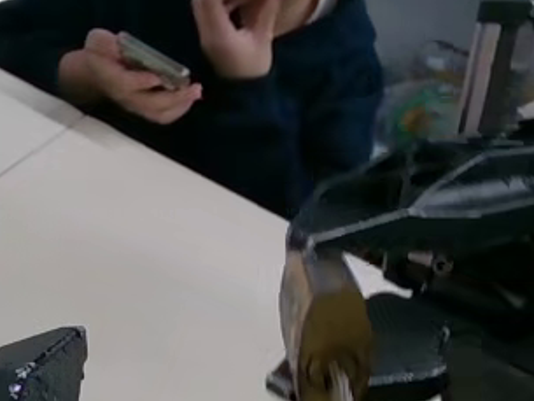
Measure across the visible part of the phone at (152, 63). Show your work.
True span ≈ 7.5 cm
Edge pixels: (119, 44), (187, 84)
Span in the image = √((187 − 119)² + (84 − 44)²) = 79 px
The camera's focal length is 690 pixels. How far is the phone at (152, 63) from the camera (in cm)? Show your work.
Depth = focal length × true span ÷ span in the image = 690 × 7.5 ÷ 79 = 65.5 cm
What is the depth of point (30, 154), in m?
0.549
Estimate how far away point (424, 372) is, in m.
0.131
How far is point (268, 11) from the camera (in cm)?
73.8
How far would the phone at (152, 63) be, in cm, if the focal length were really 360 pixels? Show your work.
Depth = focal length × true span ÷ span in the image = 360 × 7.5 ÷ 79 = 34.2 cm
